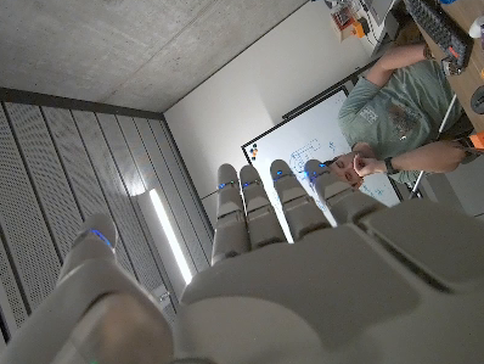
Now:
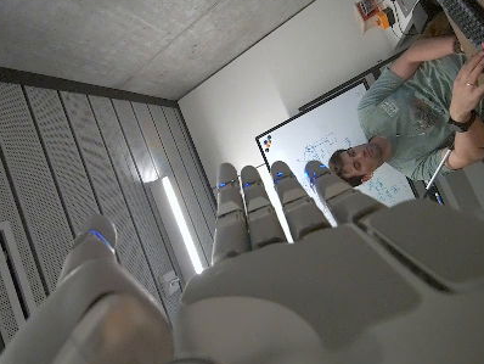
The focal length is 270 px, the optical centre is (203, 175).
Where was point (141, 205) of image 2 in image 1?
[129, 220]
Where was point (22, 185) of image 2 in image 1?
[2, 204]
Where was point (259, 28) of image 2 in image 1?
[241, 40]
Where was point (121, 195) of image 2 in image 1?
[107, 211]
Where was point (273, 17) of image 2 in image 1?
[253, 29]
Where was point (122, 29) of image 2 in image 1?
[104, 44]
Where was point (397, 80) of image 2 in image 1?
[373, 88]
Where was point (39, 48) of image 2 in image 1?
[19, 64]
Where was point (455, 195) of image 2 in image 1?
[437, 195]
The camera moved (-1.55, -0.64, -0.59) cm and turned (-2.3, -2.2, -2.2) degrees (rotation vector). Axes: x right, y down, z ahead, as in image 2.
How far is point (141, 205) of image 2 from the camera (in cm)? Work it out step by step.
In image 1: (129, 220)
Lens distortion: small
With the camera's turn undone = (129, 220) rotated by (2.3, 2.2, 2.2) degrees = (139, 206)
Parallax in x = 139 - 141 = -2 px, too small to triangulate
Depth by eye ≈ 180.5 cm
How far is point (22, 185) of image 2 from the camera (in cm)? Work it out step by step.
In image 1: (2, 204)
Lens distortion: small
With the camera's turn undone = (2, 204) rotated by (2.3, 2.2, 2.2) degrees = (17, 185)
Parallax in x = 17 - 22 = -5 px, too small to triangulate
Depth by eye ≈ 123.2 cm
